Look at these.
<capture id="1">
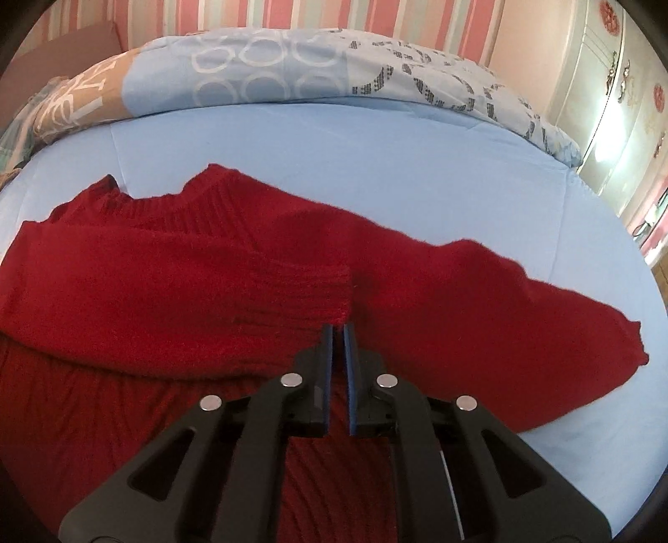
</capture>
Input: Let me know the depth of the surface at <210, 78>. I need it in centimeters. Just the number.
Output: 34.2
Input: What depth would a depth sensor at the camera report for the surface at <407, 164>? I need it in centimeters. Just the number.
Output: 27.5
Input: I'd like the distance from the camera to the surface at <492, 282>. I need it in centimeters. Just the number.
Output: 15.6
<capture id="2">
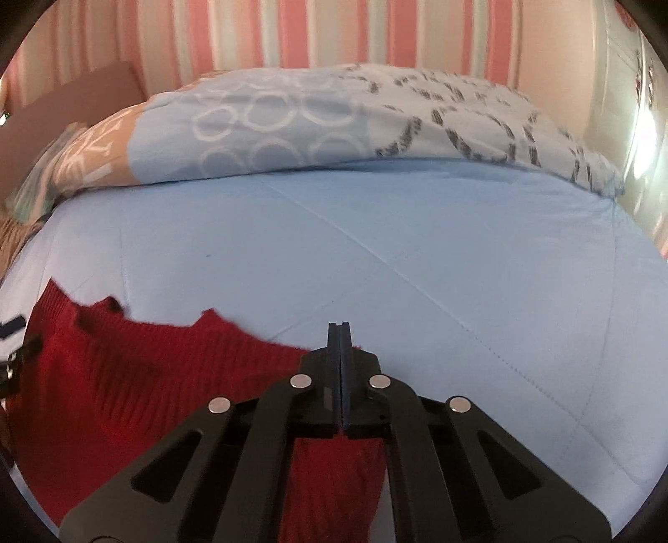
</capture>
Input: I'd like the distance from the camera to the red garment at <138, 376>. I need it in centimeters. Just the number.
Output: 15.0
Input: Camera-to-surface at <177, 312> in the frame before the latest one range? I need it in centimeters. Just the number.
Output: 11.5
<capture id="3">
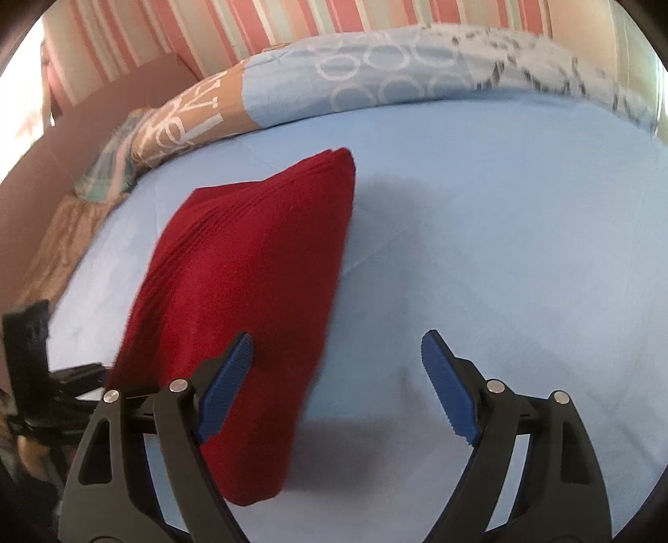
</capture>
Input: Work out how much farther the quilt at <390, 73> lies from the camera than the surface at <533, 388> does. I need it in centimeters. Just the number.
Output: 27.2
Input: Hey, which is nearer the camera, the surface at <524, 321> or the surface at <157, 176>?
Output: surface at <524, 321>
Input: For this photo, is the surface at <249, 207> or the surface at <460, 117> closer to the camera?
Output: surface at <249, 207>
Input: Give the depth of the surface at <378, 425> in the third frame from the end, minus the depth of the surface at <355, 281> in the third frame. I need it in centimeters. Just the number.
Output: -14.6
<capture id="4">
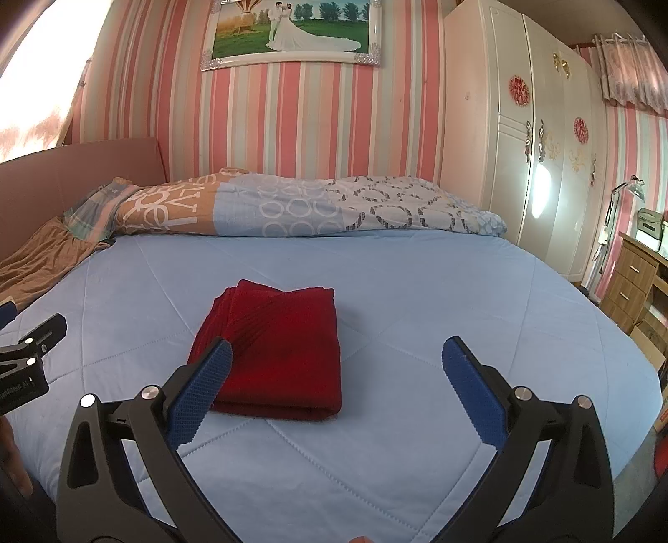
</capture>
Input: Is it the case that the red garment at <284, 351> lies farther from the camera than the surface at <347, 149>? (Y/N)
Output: N
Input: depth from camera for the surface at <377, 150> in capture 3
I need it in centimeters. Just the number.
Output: 32.8
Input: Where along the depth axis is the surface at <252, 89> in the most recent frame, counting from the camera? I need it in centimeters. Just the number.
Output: 146.6
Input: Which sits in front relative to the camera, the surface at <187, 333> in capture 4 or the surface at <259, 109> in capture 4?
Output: surface at <187, 333> in capture 4
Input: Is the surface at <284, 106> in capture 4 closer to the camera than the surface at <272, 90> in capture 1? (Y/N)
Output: N
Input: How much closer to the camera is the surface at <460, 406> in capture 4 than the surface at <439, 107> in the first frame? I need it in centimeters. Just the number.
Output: 11.2
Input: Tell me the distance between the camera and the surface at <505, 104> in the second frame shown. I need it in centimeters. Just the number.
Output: 43.0
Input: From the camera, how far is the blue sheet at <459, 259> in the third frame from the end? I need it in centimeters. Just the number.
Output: 24.5
